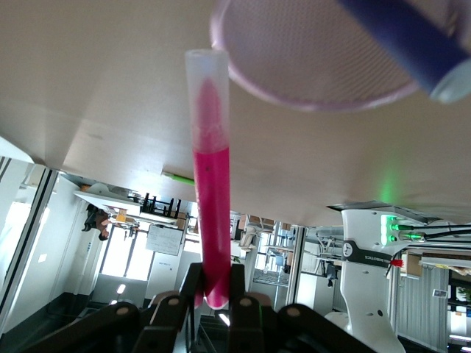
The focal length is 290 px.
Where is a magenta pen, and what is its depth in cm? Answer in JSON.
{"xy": [210, 183], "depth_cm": 11.6}
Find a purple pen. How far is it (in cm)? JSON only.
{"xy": [412, 36], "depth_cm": 9.2}
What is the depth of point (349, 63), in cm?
13.4
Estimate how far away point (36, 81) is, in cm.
40.9
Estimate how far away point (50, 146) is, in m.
0.79
